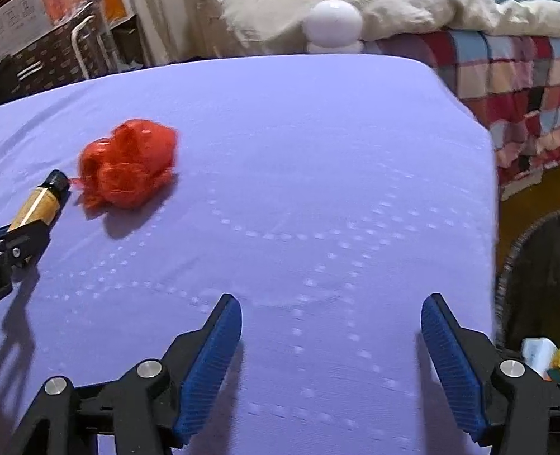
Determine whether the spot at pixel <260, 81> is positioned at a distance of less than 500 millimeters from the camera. Yep
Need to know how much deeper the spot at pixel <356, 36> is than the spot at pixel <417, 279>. About 162 millimeters
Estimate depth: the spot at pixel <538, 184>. About 937 millimeters
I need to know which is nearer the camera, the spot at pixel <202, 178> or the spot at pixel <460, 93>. The spot at pixel <202, 178>
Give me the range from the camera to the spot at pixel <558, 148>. About 617 millimeters
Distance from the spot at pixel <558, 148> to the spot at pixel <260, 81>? About 771 millimeters
